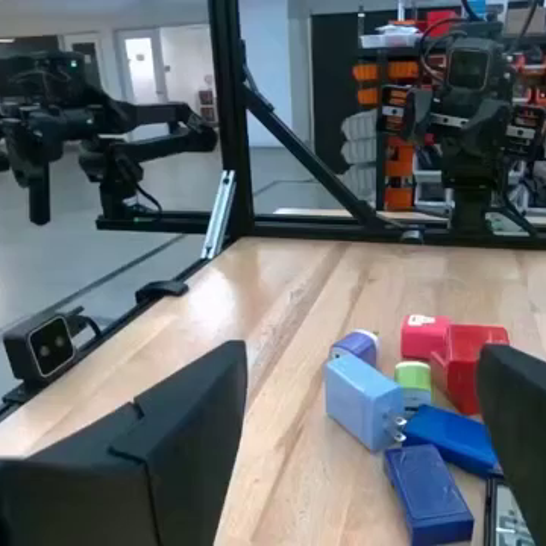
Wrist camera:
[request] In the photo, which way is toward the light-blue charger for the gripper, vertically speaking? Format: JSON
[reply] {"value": "down"}
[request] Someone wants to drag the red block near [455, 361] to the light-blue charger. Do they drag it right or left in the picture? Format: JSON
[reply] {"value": "left"}
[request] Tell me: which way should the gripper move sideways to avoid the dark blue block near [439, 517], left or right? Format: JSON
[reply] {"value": "left"}
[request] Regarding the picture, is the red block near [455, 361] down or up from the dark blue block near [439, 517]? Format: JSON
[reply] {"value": "up"}
